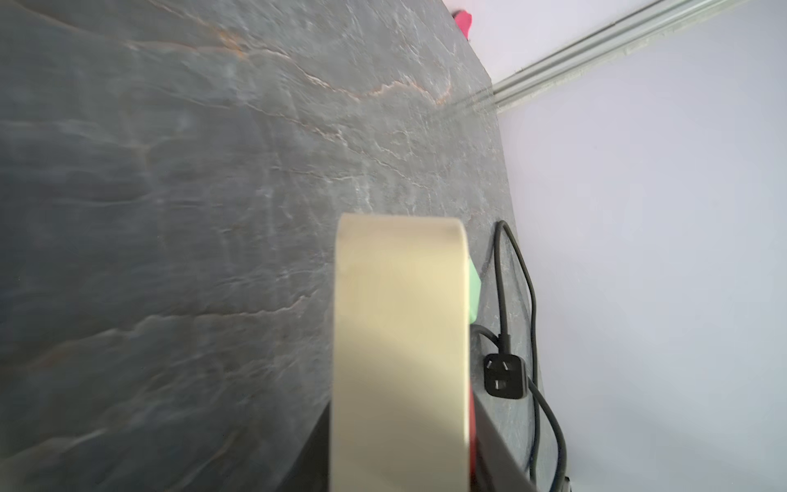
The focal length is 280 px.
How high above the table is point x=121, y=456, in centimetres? 0.0 cm
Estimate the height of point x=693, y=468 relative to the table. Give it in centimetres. 16.7 cm
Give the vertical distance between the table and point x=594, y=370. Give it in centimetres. 6.9 cm
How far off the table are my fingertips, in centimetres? 3.9 cm
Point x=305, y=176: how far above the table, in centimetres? 0.0 cm
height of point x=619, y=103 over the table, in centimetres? 17.5 cm
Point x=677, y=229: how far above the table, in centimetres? 20.9 cm
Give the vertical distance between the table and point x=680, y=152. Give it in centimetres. 23.2 cm
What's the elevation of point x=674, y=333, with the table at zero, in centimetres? 17.9 cm
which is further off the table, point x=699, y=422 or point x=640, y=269 Point x=699, y=422
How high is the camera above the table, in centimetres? 10.2 cm
